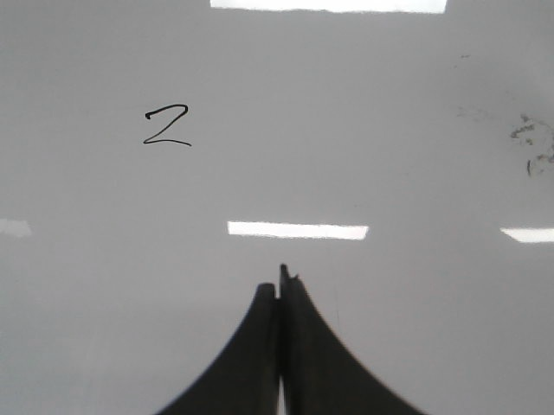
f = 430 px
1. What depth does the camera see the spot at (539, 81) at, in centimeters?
Around 38.1 cm.
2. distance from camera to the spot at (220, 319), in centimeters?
Around 35.6 cm.
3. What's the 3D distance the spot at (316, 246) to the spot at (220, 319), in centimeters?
Around 10.1 cm.
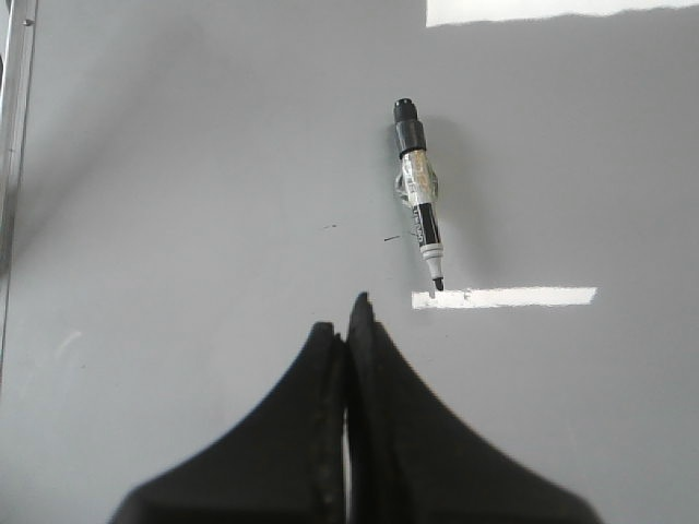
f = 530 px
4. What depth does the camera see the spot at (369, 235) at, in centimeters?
Around 38.1 cm.
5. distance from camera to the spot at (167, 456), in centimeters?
Around 35.6 cm.
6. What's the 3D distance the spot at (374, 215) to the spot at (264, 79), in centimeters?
Around 13.5 cm.
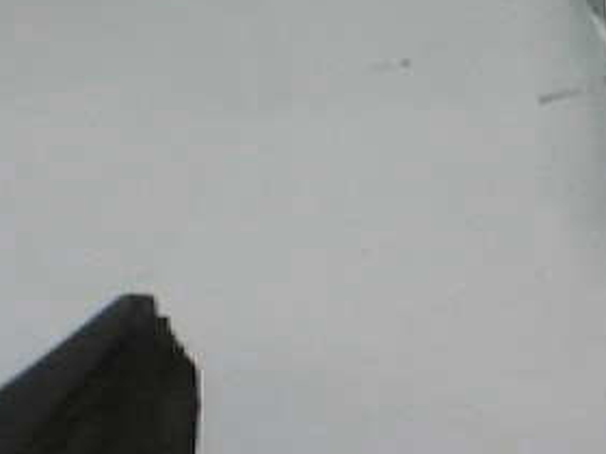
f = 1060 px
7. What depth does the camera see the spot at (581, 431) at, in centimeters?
Around 33.2 cm.
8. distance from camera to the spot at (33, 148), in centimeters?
Around 30.9 cm.
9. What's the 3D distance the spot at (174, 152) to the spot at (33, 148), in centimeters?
Around 4.0 cm.
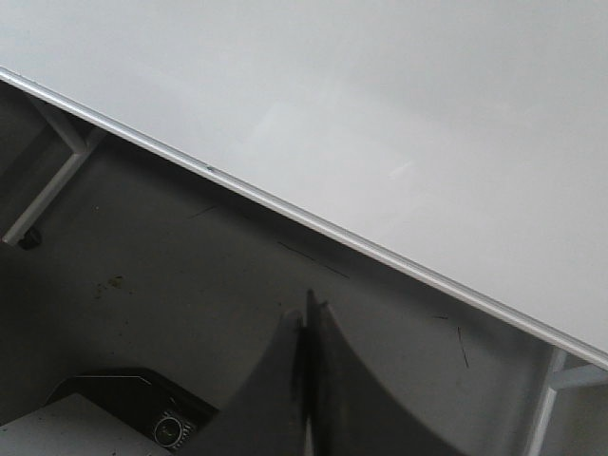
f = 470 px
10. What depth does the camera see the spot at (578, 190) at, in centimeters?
Around 35.9 cm.
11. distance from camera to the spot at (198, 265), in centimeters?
Around 115.8 cm.
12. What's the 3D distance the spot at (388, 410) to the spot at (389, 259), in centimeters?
Around 39.9 cm.
